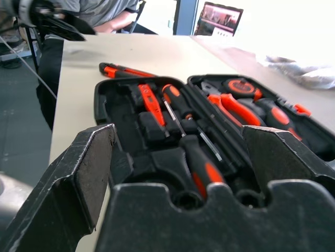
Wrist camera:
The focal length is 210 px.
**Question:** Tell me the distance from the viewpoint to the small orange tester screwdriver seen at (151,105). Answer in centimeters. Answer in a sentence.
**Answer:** The distance between the lens and the small orange tester screwdriver seen at (151,105) is 28.2 centimeters.

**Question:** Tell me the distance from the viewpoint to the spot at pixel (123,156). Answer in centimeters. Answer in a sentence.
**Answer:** The distance between the lens and the spot at pixel (123,156) is 20.1 centimeters.

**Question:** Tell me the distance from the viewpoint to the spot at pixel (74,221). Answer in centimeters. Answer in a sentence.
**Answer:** The distance between the lens and the spot at pixel (74,221) is 6.2 centimeters.

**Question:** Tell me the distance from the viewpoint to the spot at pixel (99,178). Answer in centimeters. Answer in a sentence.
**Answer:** The distance between the lens and the spot at pixel (99,178) is 7.7 centimeters.

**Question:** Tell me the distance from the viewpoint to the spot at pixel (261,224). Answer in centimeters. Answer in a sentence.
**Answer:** The distance between the lens and the spot at pixel (261,224) is 4.3 centimeters.

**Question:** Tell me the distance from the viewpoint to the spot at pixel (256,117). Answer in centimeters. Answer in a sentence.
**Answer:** The distance between the lens and the spot at pixel (256,117) is 28.4 centimeters.

